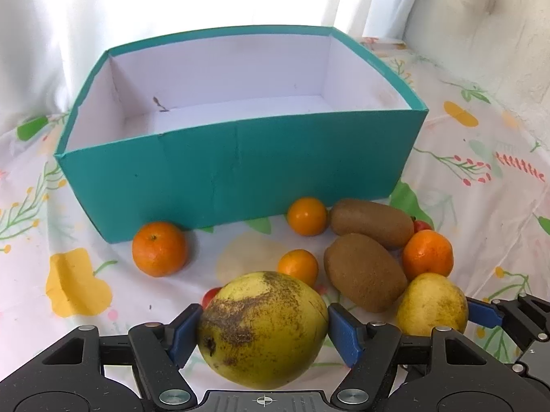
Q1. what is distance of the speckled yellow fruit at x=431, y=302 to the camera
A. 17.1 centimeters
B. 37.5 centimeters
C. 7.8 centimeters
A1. A. 17.1 centimeters

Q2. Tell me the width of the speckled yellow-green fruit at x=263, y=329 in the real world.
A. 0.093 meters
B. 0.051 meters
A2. B. 0.051 meters

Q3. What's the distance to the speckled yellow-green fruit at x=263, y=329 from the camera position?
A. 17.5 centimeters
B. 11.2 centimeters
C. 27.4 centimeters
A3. B. 11.2 centimeters

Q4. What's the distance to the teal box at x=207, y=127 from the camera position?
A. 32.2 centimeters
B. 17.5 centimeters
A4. B. 17.5 centimeters

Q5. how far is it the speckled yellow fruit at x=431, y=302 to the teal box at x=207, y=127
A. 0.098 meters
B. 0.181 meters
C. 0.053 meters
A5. B. 0.181 meters

